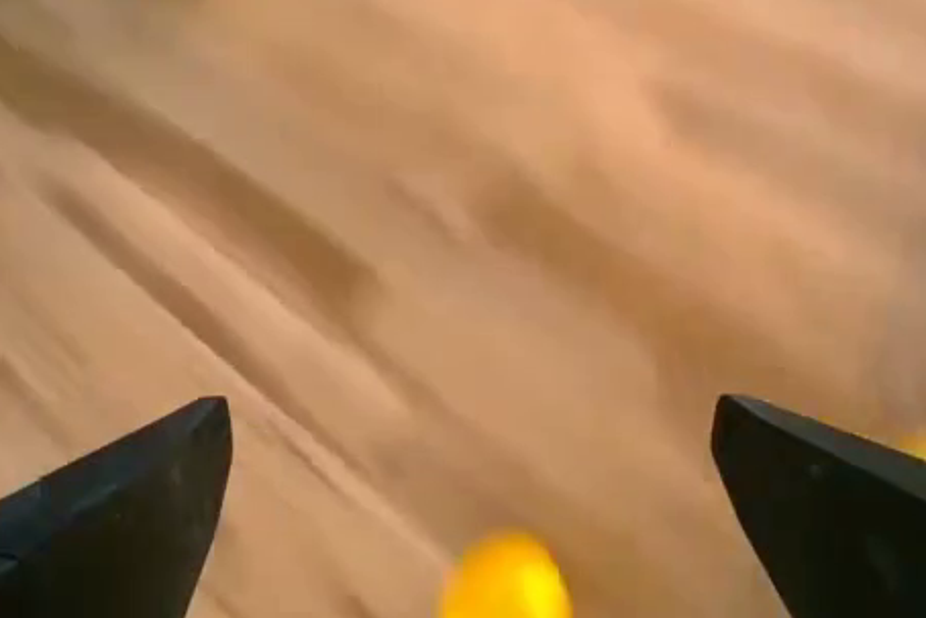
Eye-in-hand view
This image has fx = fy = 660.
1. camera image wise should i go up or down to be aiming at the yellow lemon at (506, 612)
down
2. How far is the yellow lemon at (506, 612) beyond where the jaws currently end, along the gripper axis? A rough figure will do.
10 cm
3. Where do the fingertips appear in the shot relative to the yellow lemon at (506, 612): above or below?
above
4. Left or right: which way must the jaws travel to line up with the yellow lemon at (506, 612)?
right
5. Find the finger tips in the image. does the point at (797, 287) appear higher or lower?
higher
